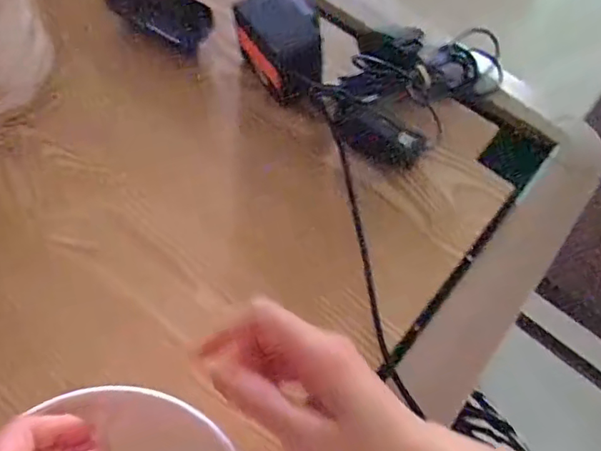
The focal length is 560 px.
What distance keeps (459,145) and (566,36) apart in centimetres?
113.1

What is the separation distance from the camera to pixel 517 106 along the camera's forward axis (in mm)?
536

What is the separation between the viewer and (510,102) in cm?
54.1

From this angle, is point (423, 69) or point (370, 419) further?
point (423, 69)

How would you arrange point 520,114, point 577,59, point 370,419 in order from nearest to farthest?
1. point 370,419
2. point 520,114
3. point 577,59

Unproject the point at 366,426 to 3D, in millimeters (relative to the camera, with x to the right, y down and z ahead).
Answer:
(33, 100, 278)

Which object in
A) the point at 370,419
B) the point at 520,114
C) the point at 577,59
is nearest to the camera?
the point at 370,419

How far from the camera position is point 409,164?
494mm

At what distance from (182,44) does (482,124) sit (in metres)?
0.30

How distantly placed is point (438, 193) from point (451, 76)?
0.402 feet

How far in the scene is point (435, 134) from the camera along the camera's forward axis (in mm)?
498

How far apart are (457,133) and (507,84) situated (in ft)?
0.30

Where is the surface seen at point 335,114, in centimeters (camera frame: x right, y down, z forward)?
(3.0, -9.6, 48.8)

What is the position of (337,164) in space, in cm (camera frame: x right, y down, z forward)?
(3.1, -5.2, 47.6)

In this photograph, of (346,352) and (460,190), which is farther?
(460,190)

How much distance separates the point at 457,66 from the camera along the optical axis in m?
0.53

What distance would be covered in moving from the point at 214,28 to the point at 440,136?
243 mm

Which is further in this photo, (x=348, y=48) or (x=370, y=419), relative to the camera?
(x=348, y=48)

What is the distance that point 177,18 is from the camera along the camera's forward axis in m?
0.56

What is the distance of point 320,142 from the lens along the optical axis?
0.49 meters

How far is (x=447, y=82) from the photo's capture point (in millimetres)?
525

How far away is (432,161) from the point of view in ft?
1.62

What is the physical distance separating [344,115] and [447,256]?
149 millimetres
